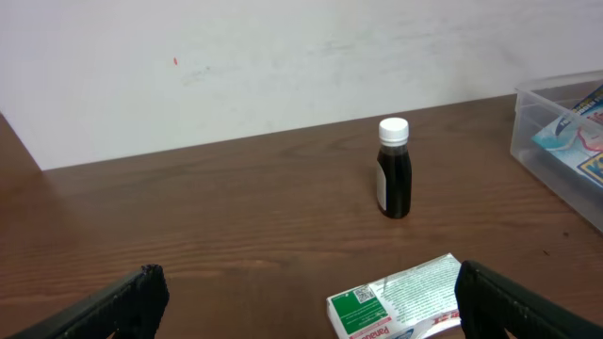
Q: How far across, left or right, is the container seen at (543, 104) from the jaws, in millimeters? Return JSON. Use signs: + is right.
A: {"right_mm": 267}
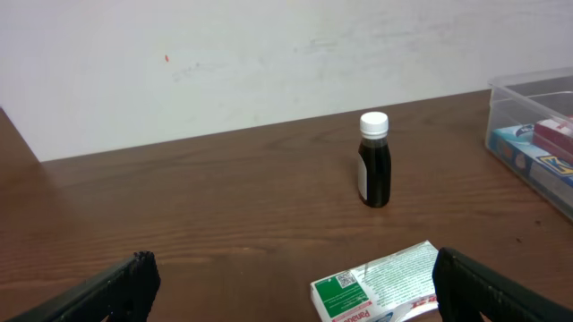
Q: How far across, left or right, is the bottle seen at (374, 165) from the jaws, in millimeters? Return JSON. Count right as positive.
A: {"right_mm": 98}
